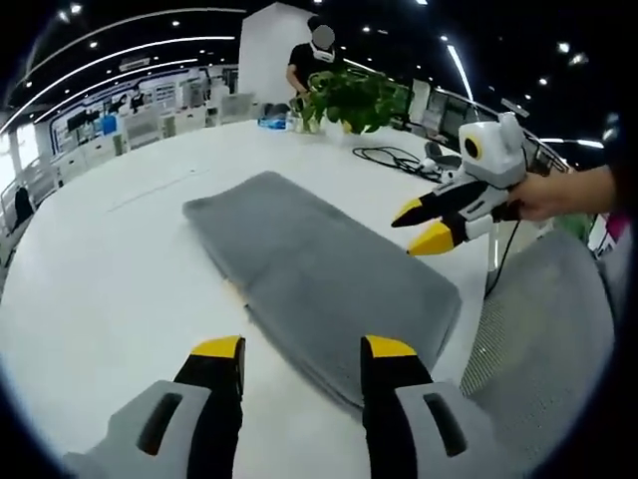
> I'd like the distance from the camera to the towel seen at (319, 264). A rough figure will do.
0.24 m.
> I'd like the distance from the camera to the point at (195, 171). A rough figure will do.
0.42 m.
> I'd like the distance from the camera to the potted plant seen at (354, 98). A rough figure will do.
0.55 m.
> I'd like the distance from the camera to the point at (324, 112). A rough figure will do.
0.61 m.
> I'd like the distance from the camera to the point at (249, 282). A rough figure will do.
0.21 m.
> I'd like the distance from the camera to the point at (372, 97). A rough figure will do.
0.54 m.
